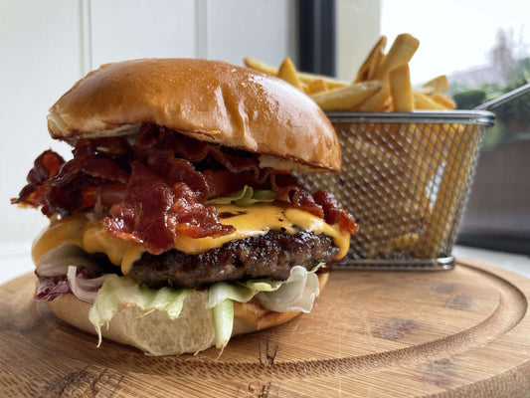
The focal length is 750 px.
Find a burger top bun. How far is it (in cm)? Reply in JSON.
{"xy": [199, 108], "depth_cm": 26.7}
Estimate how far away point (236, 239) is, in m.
0.270
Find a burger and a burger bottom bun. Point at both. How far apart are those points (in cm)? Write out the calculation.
Burger: at (185, 205), depth ≈ 26.4 cm
Burger bottom bun: at (166, 327), depth ≈ 26.4 cm
Offset in the image plane ≈ 4.4 cm
Depth offset = 26.4 - 26.4 = 0.0 cm
Straight-line distance = √(offset in the image plane² + depth offset²) = √(4.4² + 0.0²) = 4.4 cm
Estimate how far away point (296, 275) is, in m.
0.282
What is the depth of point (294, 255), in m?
0.280
